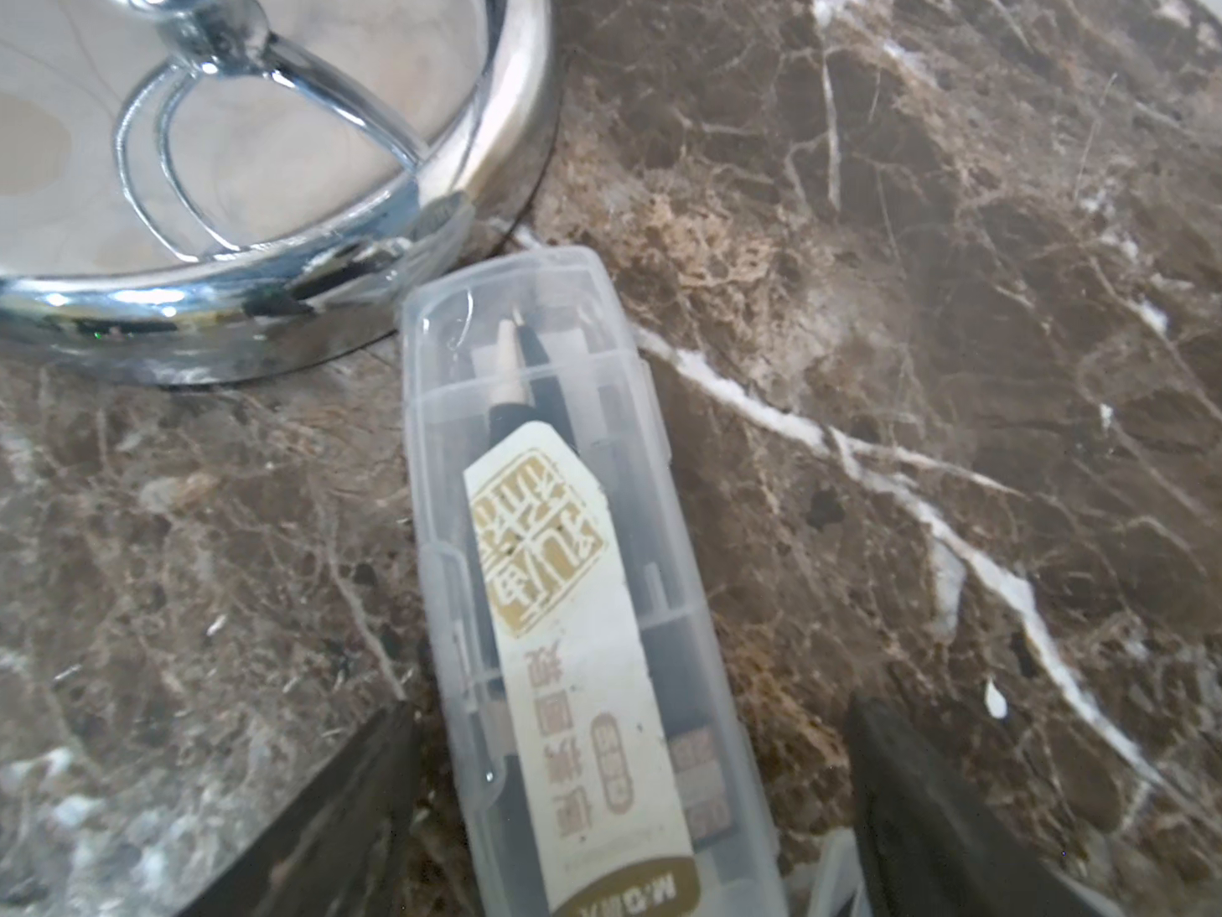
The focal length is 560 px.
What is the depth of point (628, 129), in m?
0.138
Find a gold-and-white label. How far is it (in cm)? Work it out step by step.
Location: (581, 698)
Edges: (506, 689), (646, 660)
Apparent size = sqrt((646 - 506)**2 + (689 - 660)**2) = 143 px
Physical size ~ 2.2 cm
Depth = focal length * physical size / apparent size = 560 * 2.2 / 143 = 8.6 cm
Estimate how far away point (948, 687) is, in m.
0.115
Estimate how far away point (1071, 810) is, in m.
0.113
